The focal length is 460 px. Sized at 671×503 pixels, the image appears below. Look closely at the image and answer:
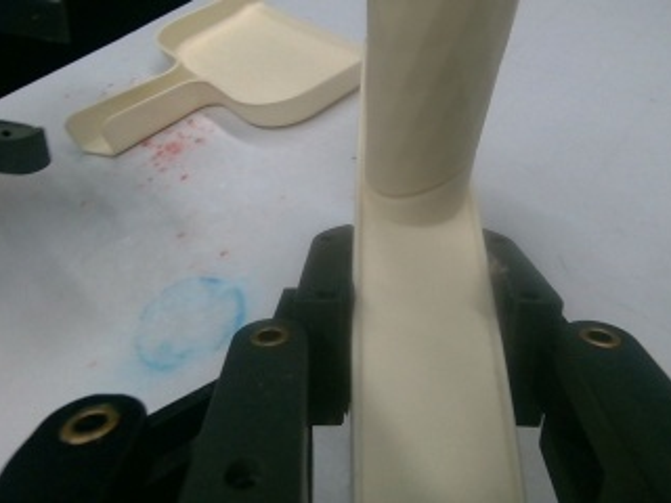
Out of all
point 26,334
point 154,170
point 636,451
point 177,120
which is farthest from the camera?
point 177,120

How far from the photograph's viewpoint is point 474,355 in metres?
0.077

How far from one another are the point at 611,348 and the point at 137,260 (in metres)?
0.214

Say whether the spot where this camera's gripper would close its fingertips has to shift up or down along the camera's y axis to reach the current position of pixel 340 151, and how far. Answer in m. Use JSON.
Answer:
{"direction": "up", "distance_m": 0.061}

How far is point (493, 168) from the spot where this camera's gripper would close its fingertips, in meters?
0.133

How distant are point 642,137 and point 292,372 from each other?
229 millimetres

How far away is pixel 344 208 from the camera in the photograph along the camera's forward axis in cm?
22.3

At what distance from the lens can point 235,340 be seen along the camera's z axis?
72mm

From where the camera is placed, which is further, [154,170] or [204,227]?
[154,170]

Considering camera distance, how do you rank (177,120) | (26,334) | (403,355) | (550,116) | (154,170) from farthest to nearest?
(177,120)
(154,170)
(550,116)
(26,334)
(403,355)

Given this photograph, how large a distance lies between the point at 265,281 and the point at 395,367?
0.439 feet

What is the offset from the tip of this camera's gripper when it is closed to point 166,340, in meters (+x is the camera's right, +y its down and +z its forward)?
(-0.088, 0.031, 0.085)

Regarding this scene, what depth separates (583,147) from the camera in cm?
21.7

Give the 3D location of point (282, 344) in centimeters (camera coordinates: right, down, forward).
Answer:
(-0.8, 1.4, 7.1)

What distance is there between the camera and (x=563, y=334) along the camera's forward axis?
0.069m

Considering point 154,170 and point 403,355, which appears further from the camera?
point 154,170

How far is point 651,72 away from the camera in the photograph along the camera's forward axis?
0.798 ft

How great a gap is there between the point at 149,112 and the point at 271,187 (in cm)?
10.4

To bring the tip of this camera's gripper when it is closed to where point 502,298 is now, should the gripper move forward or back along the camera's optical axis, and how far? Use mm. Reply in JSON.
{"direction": "back", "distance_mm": 29}

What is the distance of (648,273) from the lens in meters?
0.167

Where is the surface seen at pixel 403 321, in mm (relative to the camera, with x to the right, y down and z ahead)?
(13, 13, 83)

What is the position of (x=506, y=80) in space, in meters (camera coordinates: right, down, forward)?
(0.102, -0.102, 0.264)

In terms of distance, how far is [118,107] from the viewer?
0.294 m

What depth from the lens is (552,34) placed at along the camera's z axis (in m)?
0.285

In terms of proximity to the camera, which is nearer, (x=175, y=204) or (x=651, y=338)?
(x=651, y=338)

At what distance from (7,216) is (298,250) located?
0.181 meters

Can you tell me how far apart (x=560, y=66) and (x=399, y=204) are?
0.229m
